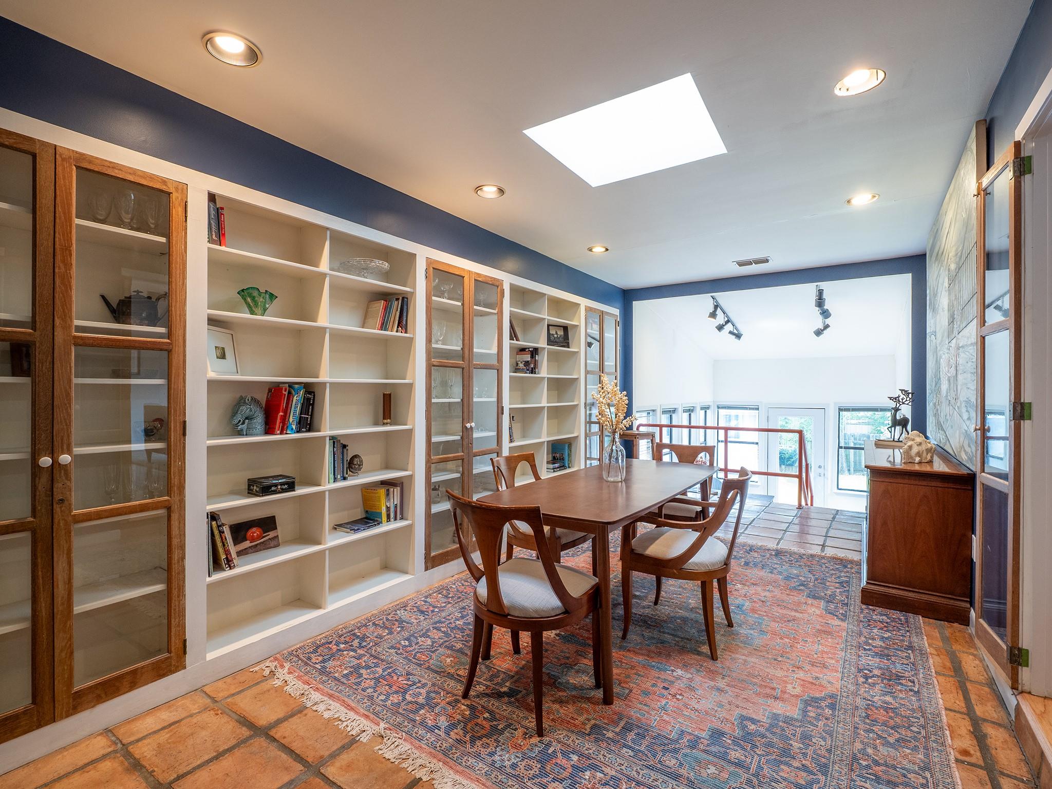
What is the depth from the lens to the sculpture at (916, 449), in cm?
305.0
